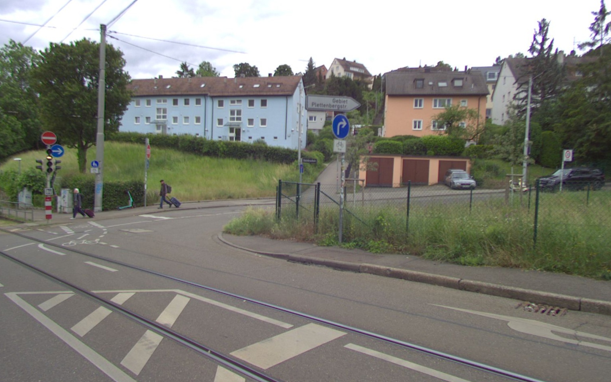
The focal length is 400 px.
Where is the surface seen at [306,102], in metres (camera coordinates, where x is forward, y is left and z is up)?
(9.61, -0.01, 2.08)

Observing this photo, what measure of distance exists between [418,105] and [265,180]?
2986 cm

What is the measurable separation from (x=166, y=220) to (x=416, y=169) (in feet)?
82.7

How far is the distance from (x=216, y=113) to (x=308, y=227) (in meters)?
51.2

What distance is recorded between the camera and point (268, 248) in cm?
1013

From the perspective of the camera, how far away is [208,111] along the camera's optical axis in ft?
195

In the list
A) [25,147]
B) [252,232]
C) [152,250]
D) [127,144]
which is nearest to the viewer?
[152,250]

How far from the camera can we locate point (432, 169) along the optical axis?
3698 cm

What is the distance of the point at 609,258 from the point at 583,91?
3519 centimetres

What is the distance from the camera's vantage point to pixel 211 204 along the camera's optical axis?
990 inches

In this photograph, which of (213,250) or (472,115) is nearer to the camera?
(213,250)

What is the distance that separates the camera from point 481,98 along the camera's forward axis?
173ft

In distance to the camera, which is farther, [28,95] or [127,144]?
[28,95]

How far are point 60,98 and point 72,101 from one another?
1953 millimetres

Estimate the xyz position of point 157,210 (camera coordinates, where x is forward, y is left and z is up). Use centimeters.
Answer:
(2237, 847, -111)

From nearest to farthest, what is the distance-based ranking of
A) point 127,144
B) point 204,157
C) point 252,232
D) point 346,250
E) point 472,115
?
point 346,250 → point 252,232 → point 204,157 → point 127,144 → point 472,115

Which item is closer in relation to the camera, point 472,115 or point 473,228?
point 473,228

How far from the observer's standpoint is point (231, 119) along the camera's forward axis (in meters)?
60.2

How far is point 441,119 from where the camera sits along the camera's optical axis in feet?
150

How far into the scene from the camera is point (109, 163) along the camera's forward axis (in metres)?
43.2

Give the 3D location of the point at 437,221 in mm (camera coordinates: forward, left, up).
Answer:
(9080, -2908, -664)

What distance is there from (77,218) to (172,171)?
64.4 ft

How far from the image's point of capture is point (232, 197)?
2822cm
